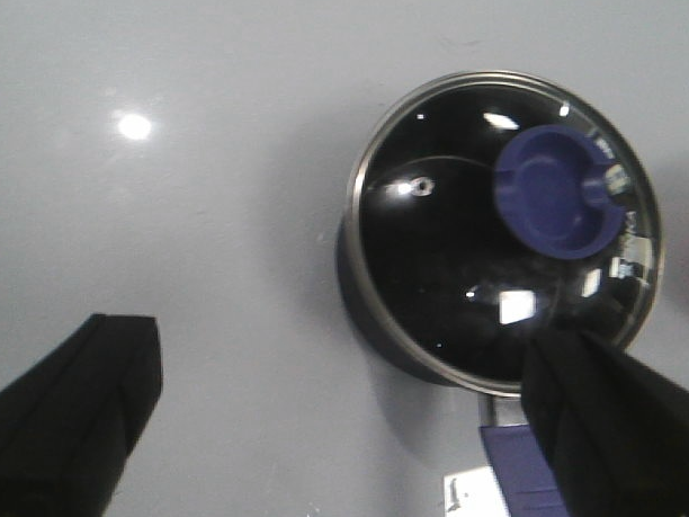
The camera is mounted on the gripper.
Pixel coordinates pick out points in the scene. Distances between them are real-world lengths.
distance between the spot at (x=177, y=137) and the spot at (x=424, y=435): 24.5 centimetres
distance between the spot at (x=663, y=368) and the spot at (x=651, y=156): 15.7 centimetres
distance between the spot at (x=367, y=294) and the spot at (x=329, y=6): 24.5 centimetres
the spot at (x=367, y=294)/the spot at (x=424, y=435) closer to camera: the spot at (x=367, y=294)
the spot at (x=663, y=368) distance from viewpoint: 38.4 centimetres
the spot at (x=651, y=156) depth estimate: 41.8 centimetres
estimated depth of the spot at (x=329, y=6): 40.2 centimetres
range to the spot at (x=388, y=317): 26.5 centimetres
